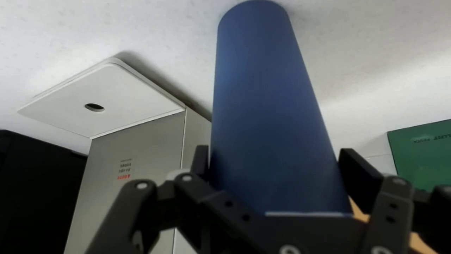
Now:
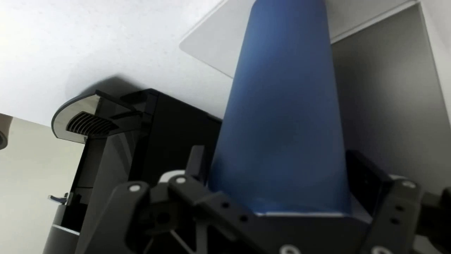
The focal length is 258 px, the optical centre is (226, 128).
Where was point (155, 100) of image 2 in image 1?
[8, 141]
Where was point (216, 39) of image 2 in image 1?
[50, 111]
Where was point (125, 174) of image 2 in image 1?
out of view
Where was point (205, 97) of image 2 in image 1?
[65, 139]
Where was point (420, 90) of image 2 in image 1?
[172, 169]
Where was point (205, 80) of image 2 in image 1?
[59, 128]
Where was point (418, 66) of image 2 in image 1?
[175, 152]
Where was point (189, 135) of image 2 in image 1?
[47, 173]
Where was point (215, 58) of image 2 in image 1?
[55, 121]
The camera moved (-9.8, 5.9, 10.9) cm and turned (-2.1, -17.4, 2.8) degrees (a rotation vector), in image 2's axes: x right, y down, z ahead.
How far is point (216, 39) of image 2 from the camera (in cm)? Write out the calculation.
Match in image 1: (50, 111)
Lens distortion: small
Without the rotation = (50, 111) rotated by (2.1, 17.4, -2.8) degrees = (147, 110)
Disparity in y = 110 − 39 = 71 px
Pixels from centre = 110 − 128 = -18 px
Depth = (focal length × move down − pixels from centre × move ahead) / disparity = (258 × 5.9 − (-18) × 10.9) / 71 = (1522.2 − (-196.2)) / 71 = 1718.4 / 71 = 24.2 cm
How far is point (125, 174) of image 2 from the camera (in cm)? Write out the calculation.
Match in image 1: out of view, so can't triangulate
Estimated depth ≈ 34.4 cm
